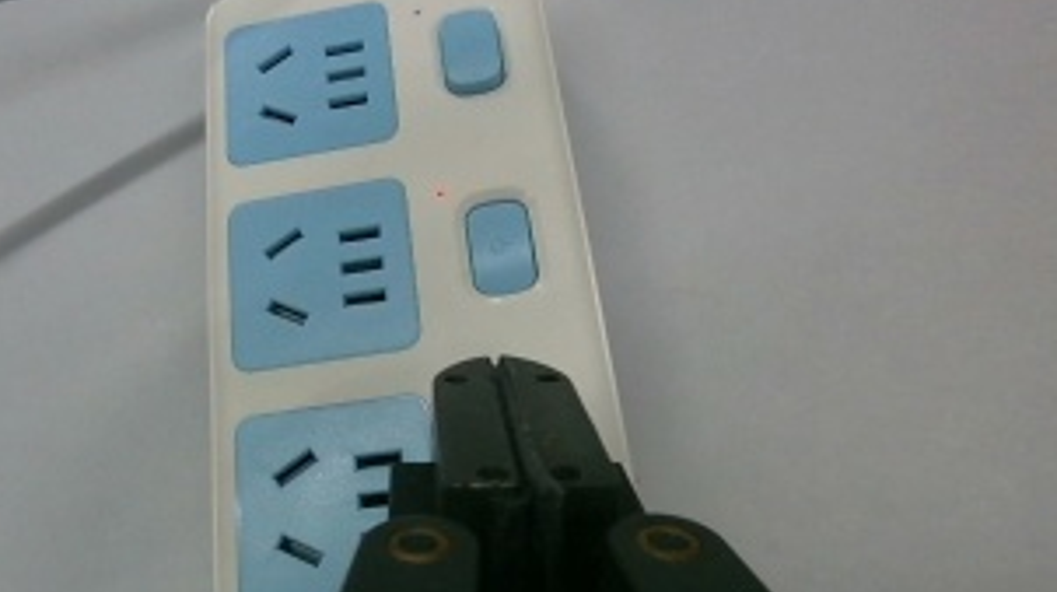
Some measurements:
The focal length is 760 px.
The blue rocker switch measures 1.1 cm across.
